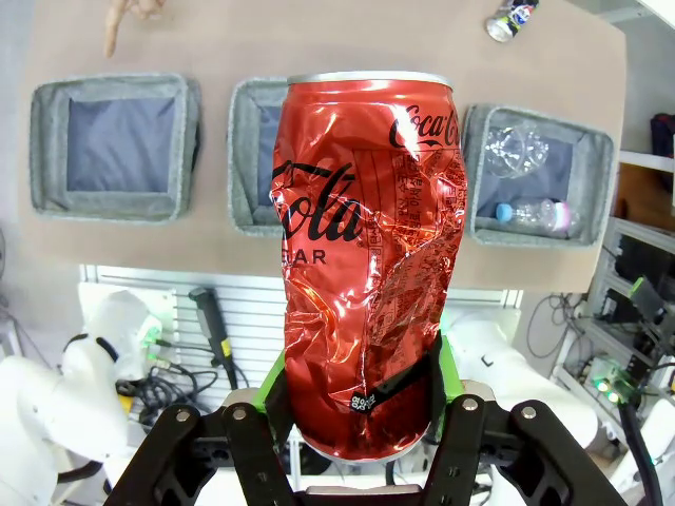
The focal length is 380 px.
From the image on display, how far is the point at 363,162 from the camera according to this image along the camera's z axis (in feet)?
0.307

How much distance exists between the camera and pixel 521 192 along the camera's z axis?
0.638 metres

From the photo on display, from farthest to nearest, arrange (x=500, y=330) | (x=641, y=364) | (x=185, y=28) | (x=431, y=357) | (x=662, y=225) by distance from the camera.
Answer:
(x=662, y=225) → (x=641, y=364) → (x=500, y=330) → (x=185, y=28) → (x=431, y=357)

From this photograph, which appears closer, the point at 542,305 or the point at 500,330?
the point at 500,330

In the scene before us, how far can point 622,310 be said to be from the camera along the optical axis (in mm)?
1628

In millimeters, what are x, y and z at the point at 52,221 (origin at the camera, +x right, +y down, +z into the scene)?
(-536, -71, 562)

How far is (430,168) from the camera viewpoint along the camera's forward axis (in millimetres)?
95

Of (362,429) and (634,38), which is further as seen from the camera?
(634,38)

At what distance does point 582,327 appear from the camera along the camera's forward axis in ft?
5.723

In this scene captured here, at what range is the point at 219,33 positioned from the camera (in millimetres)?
507

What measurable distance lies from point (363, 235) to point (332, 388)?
4.8 cm

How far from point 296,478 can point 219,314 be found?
44.8 centimetres

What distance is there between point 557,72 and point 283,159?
70.8cm

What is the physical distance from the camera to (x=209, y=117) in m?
0.548

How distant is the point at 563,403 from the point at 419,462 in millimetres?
595

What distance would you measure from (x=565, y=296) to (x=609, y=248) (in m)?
0.349

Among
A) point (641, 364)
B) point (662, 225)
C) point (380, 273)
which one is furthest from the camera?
point (662, 225)

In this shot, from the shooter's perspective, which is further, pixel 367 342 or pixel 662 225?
pixel 662 225

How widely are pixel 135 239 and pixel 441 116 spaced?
0.630 meters

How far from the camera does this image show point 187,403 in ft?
2.792

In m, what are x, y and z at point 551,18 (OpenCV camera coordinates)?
(0.392, -0.454, 0.540)

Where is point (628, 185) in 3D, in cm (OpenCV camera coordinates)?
(148.0, -38.9, 156.7)

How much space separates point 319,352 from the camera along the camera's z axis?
0.110m
